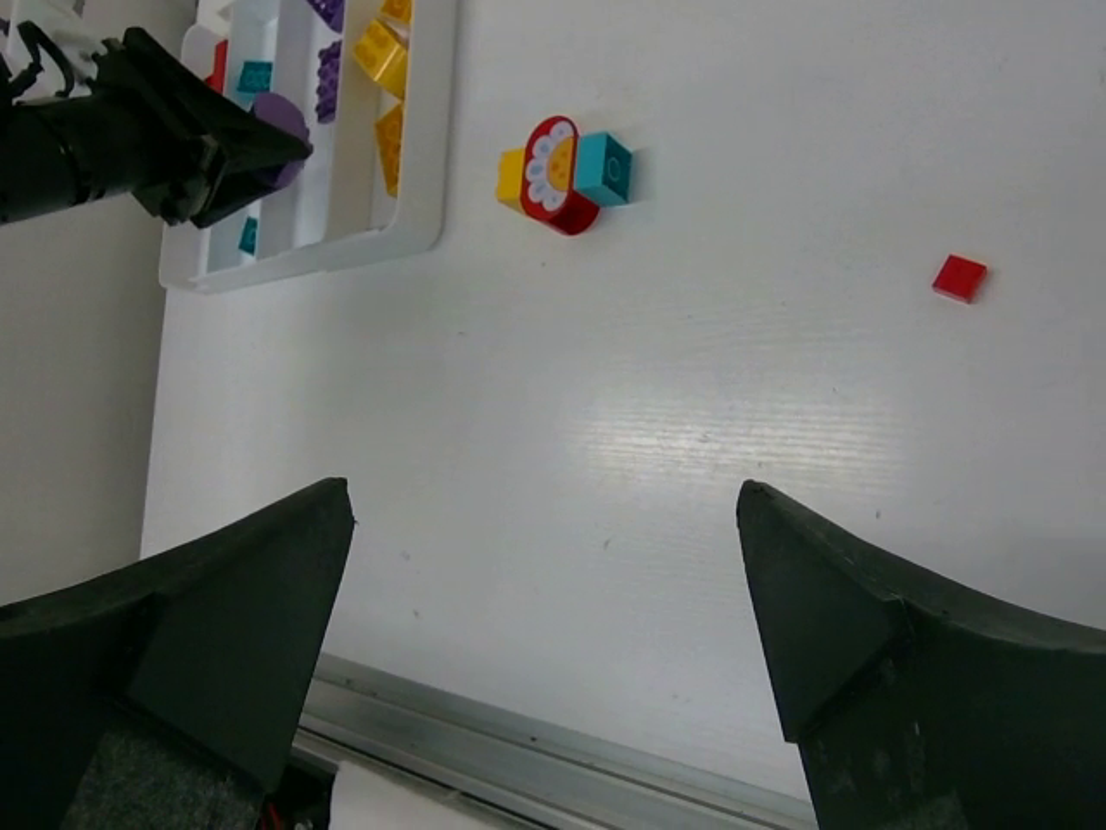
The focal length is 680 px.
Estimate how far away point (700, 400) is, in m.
0.364
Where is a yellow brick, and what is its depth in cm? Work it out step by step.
Position in the image: (382, 56)
Edge pixels: (372, 79), (400, 44)
Apparent size = √((400 − 372)² + (79 − 44)²) = 45 px
True size ≈ 3.2 cm
Depth = focal length × true size ÷ apparent size = 680 × 3.2 ÷ 45 = 48.4 cm
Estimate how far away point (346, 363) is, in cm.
53.2
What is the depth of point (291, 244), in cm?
58.3
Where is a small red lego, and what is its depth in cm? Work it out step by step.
Position in the image: (961, 275)
Edge pixels: (942, 269), (979, 288)
Apparent size = √((979 − 942)² + (288 − 269)²) = 42 px
True size ≈ 1.7 cm
Depth = focal length × true size ÷ apparent size = 680 × 1.7 ÷ 42 = 27.5 cm
